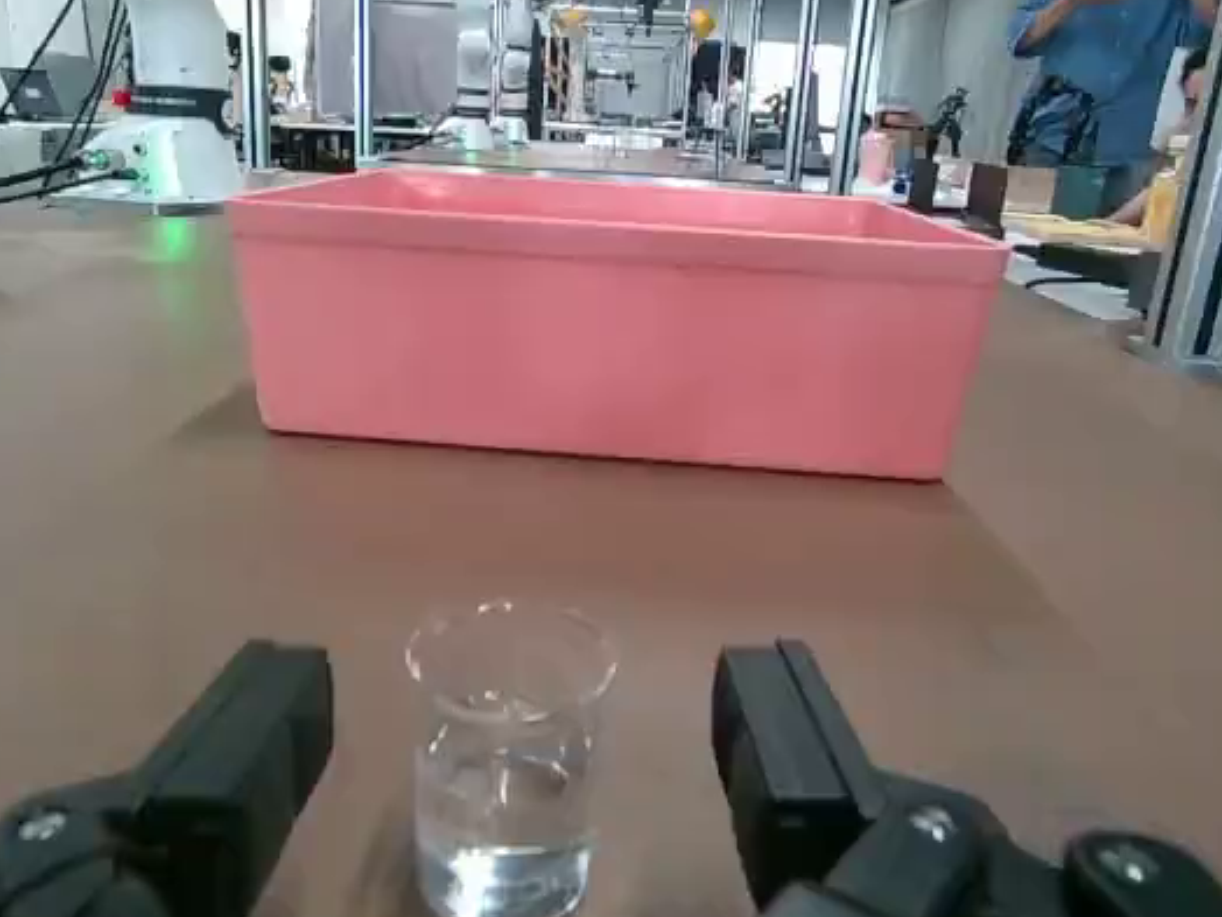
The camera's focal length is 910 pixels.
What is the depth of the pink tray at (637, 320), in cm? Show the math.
Actual size ≈ 30.1 cm
Edge pixels: (241, 291), (979, 345)
Apparent size = √((979 − 241)² + (345 − 291)²) = 740 px
Depth = focal length × actual size / apparent size = 910 × 30.1 / 740 = 37.0 cm
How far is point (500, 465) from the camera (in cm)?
37.7
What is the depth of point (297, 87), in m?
5.928
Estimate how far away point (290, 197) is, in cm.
43.0
